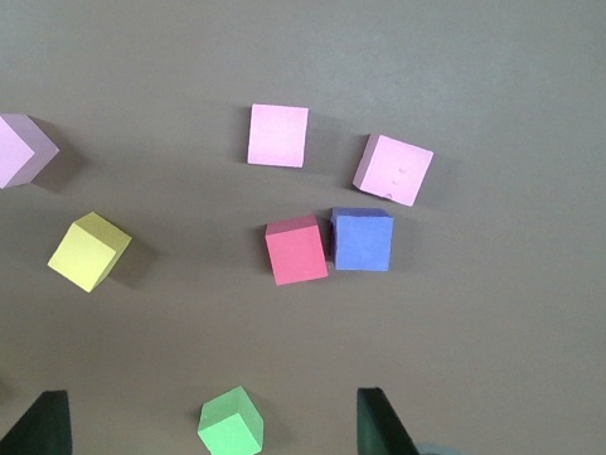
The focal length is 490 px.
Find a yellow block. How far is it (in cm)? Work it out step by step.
Position in the image: (91, 247)
Opposite edges: (69, 280), (108, 222)
Apparent size = √((108 - 69)² + (280 - 222)²) = 70 px
Real size ≈ 8.1 cm
Distance from the camera = focal length × real size / apparent size = 490 × 8.1 / 70 = 56.7 cm
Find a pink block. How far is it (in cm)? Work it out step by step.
Position in the image: (393, 165)
Opposite edges: (383, 196), (401, 143)
Apparent size = √((401 - 383)² + (196 - 143)²) = 56 px
Real size ≈ 5.9 cm
Distance from the camera = focal length × real size / apparent size = 490 × 5.9 / 56 = 51.6 cm
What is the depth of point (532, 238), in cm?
57.3
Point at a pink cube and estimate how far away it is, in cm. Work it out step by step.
Position in the image: (292, 240)
Opposite edges: (270, 255), (322, 244)
Apparent size = √((322 - 270)² + (255 - 244)²) = 53 px
Real size ≈ 5.8 cm
Distance from the camera = focal length × real size / apparent size = 490 × 5.8 / 53 = 53.6 cm
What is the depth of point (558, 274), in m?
0.579
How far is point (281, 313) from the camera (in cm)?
61.8
